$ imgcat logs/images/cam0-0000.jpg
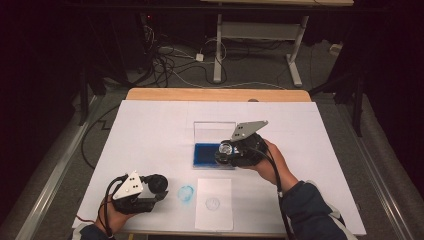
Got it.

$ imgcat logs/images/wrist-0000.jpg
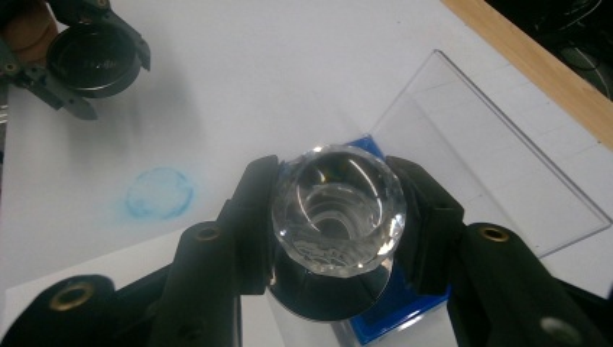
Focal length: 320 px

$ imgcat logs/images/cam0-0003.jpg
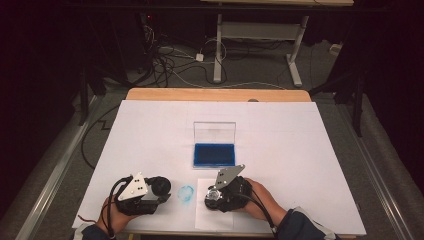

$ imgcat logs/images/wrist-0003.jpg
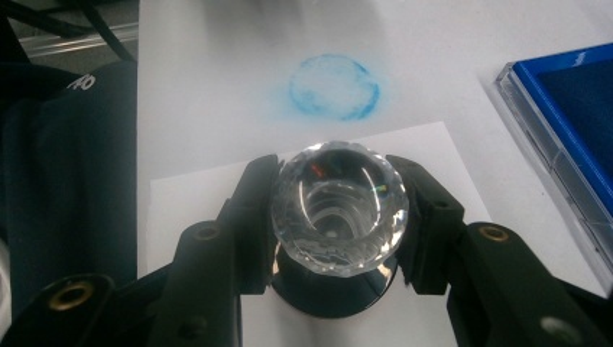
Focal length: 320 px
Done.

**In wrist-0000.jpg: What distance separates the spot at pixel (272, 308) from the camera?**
20.0 cm.

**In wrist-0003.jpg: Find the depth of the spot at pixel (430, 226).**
7.6 cm.

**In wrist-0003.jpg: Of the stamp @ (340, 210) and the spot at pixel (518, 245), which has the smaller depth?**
The spot at pixel (518, 245).

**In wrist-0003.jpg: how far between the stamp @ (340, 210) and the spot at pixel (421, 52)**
13.5 cm.

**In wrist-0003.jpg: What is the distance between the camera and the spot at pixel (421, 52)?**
18.0 cm.

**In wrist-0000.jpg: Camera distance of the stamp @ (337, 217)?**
9.0 cm.

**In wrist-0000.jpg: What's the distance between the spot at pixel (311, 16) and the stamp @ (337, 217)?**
34.7 cm.

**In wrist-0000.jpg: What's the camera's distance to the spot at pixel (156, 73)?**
30.4 cm.

